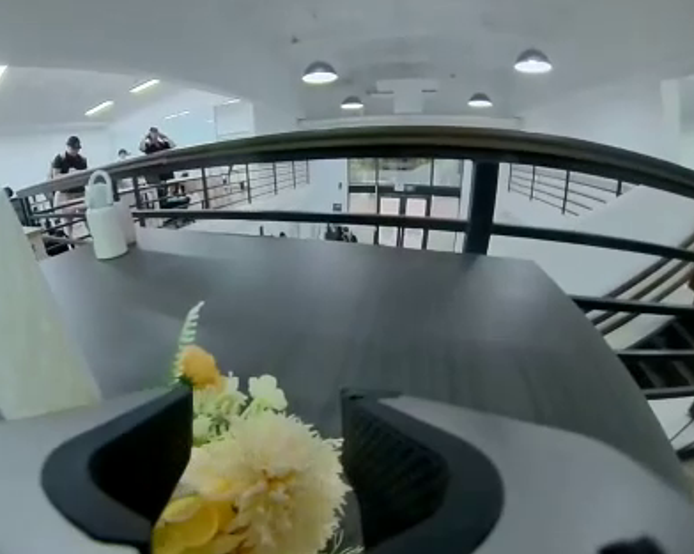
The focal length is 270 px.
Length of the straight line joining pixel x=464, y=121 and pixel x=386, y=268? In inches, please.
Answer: Just about 264.9 inches.
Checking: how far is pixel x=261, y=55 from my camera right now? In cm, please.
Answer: Approximately 366.1 centimeters.
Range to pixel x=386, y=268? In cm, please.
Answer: Estimated at 52.7 centimeters.
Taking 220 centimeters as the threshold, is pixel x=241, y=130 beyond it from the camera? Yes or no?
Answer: Yes
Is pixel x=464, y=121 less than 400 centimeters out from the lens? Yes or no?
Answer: No
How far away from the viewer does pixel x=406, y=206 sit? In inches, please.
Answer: Somewhere near 293.6 inches.
